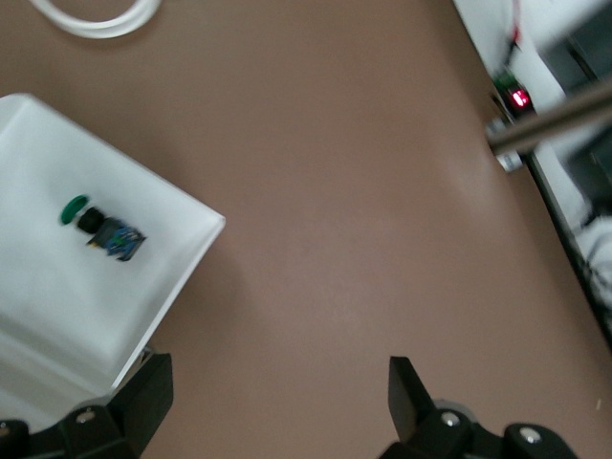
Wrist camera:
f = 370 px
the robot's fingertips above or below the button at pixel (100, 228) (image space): Below.
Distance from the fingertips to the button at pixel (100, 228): 30.4 cm.
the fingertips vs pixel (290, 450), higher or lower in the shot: Higher.
